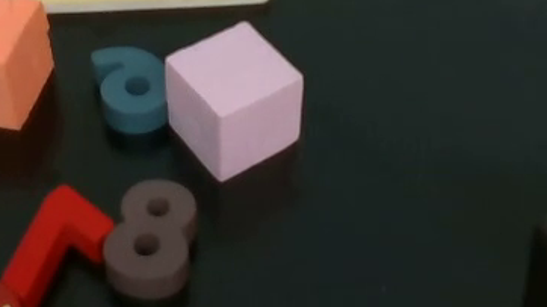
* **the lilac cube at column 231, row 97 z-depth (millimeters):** 333
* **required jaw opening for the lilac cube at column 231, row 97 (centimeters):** 5.6
